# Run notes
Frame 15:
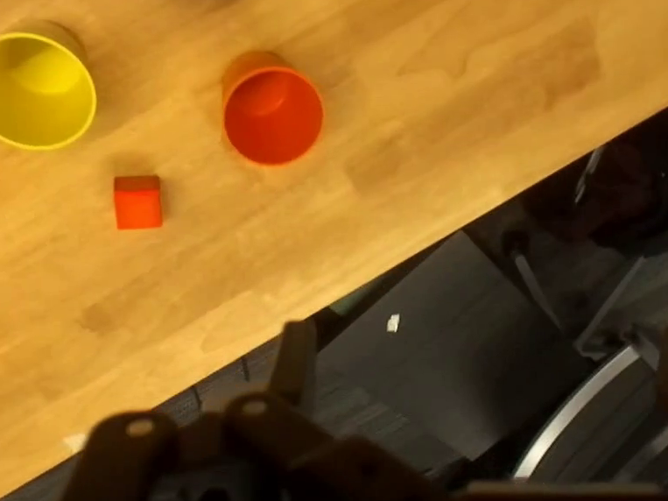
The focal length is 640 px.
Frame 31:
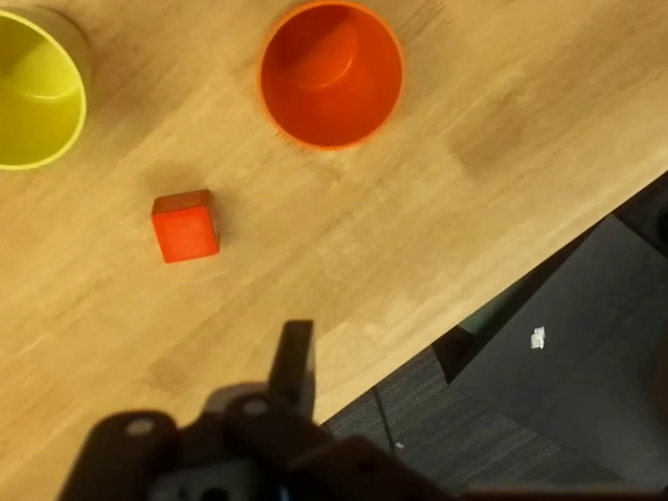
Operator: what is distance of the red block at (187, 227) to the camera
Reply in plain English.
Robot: 41.8 cm from the camera.
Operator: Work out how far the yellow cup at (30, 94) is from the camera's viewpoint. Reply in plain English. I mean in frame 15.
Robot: It's about 49.1 cm away.
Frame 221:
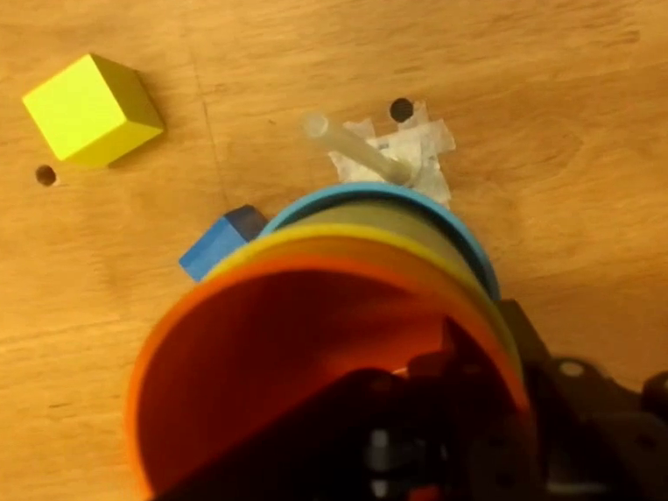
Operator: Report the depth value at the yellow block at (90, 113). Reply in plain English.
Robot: Roughly 24.3 cm from the viewpoint.
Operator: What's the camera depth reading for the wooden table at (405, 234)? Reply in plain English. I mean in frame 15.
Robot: 67.1 cm from the camera.
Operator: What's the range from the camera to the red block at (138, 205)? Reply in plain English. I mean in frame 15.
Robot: 53.9 cm.
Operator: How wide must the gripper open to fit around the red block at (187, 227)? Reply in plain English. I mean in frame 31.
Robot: It's about 3.8 cm across.
